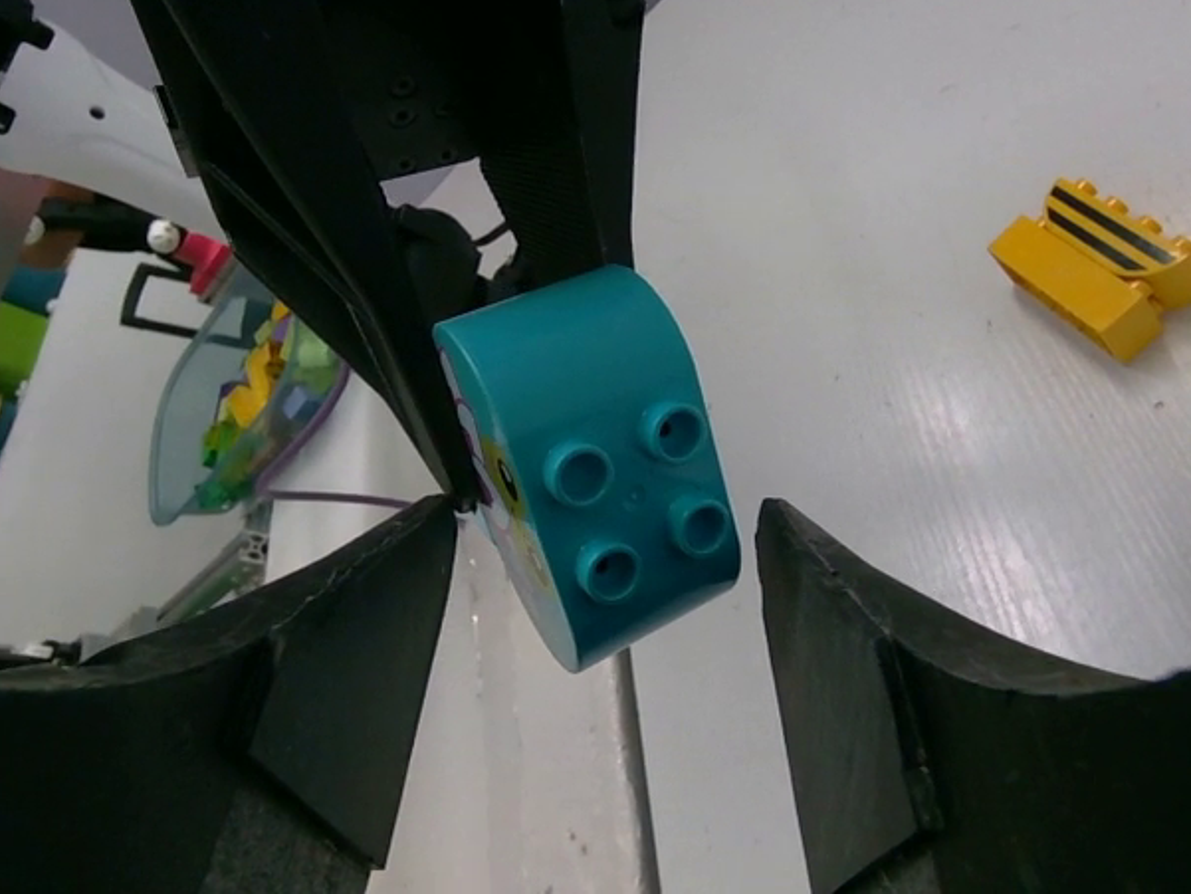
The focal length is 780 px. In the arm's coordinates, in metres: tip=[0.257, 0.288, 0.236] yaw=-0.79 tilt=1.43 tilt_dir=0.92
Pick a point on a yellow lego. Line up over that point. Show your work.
Yellow lego: at (1098, 264)
Going straight down, the gripper lands at: (604, 511)
Offset right in the picture ≈ 0.072 m
Offset up in the picture ≈ 0.133 m
Picture right, in the arm's axes = (cos(yaw), sin(yaw)) = (cos(-0.79), sin(-0.79)) = (0.704, -0.710)
Picture up, in the arm's axes = (-sin(yaw), cos(yaw)) = (0.710, 0.704)
Move = offset right × picture right + offset up × picture up = 0.072 × (0.704, -0.710) + 0.133 × (0.710, 0.704) = (0.145, 0.043) m
Goal = tip + move = (0.257, 0.288) + (0.145, 0.043) = (0.402, 0.331) m
Length of the move = √(0.145² + 0.043²) = 0.151 m
Lined up to begin with (within 0.02 m)? 0.151 ≥ 0.02, so no
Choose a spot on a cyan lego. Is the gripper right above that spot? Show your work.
Cyan lego: at (605, 508)
Going straight down, the gripper lands at: (604, 511)
Offset right in the picture ≈ 0.024 m
Offset up in the picture ≈ -0.013 m
Picture right, in the arm's axes = (cos(yaw), sin(yaw)) = (cos(-0.79), sin(-0.79)) = (0.704, -0.710)
Picture up, in the arm's axes = (-sin(yaw), cos(yaw)) = (0.710, 0.704)
Move = offset right × picture right + offset up × picture up = 0.024 × (0.704, -0.710) + (-0.013) × (0.710, 0.704) = (0.008, -0.026) m
Goal = tip + move = (0.257, 0.288) + (0.008, -0.026) = (0.265, 0.262) m
Length of the move = √(0.008² + (-0.026)²) = 0.027 m
Lined up (within 0.02 m)? 0.027 ≥ 0.02, so no
